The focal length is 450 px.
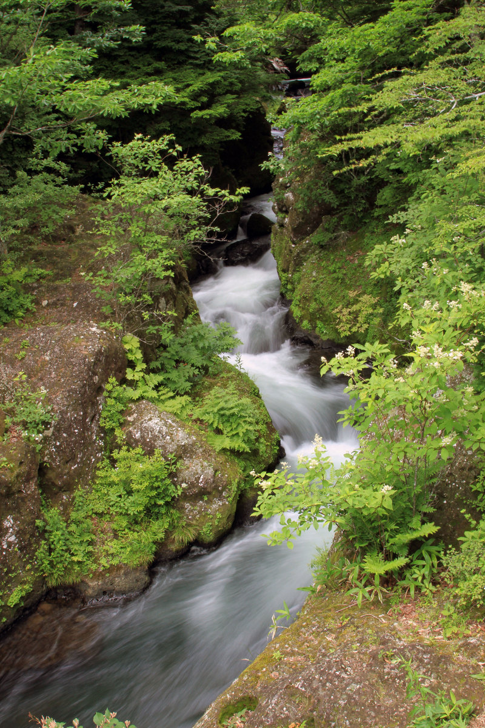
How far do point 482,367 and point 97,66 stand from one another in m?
11.7

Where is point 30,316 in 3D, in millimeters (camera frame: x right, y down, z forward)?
(-3415, -765, 7301)

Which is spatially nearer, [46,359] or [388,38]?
[46,359]

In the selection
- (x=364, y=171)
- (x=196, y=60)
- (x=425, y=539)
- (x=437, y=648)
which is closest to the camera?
(x=437, y=648)

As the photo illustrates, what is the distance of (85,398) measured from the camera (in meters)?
6.32

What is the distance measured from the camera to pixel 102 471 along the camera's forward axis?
623 centimetres

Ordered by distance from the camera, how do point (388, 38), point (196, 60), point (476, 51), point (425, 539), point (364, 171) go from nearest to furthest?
1. point (425, 539)
2. point (476, 51)
3. point (388, 38)
4. point (364, 171)
5. point (196, 60)

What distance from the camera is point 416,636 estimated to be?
3.13 meters

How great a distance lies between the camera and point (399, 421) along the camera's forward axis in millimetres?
3562

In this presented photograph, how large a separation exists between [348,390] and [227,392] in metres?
4.00

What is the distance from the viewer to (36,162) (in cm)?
822

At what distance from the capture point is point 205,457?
6465 millimetres

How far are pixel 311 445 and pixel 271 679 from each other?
5.22 meters

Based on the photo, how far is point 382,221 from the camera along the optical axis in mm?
10125

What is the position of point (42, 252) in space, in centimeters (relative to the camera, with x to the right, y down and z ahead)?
(-364, -204, 827)

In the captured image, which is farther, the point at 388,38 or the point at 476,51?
the point at 388,38

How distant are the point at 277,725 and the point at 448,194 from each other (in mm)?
6047

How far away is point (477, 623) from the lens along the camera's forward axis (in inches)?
120

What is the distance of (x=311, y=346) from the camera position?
1102cm

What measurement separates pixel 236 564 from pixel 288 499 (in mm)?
3302

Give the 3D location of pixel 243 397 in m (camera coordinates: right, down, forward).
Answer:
(0.01, 0.55, 7.44)

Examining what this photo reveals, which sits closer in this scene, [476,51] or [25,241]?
[476,51]

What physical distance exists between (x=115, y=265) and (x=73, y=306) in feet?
3.16
